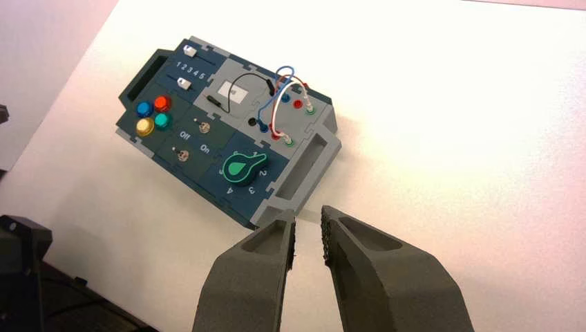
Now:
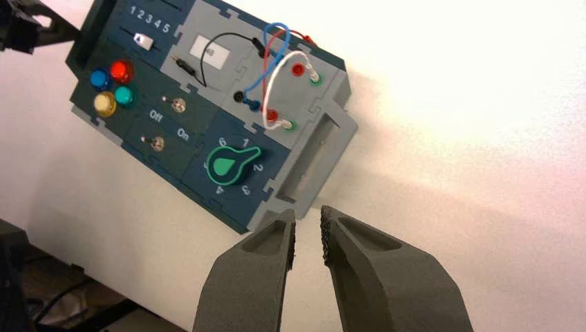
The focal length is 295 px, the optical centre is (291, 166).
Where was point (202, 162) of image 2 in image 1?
[218, 169]
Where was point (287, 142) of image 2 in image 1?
[287, 154]
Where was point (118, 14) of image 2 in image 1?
[167, 66]
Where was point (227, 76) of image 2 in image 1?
[244, 108]
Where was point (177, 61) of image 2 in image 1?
[207, 96]
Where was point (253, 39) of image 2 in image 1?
[267, 81]
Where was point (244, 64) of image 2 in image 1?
[258, 100]
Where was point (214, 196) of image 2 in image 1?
[225, 195]
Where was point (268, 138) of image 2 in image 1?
[272, 151]
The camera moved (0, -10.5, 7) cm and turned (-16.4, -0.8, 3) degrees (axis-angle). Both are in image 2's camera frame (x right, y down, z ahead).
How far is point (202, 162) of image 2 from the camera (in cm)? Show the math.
Match in image 1: (218, 169)
Lens distortion: small
Without the rotation = (218, 169) rotated by (16.4, 0.8, -3) degrees = (218, 87)
Disparity in y = 87 - 162 = -75 px
Pixels from centre = 87 - 166 = -79 px
Depth = (focal length × move down - pixels from centre × move ahead) / disparity = (295 × (-10.5) - (-79) × 7) / (-75) = (-3097.5 - (-553)) / (-75) = -2544.5 / (-75) = 33.9 cm
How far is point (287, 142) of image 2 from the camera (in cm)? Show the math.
Match in image 1: (287, 154)
Lens distortion: small
Without the rotation = (287, 154) rotated by (16.4, 0.8, -3) degrees = (288, 66)
Disparity in y = 66 - 142 = -76 px
Pixels from centre = 66 - 166 = -100 px
Depth = (focal length × move down - pixels from centre × move ahead) / disparity = (295 × (-10.5) - (-100) × 7) / (-76) = (-3097.5 - (-700)) / (-76) = -2397.5 / (-76) = 31.5 cm
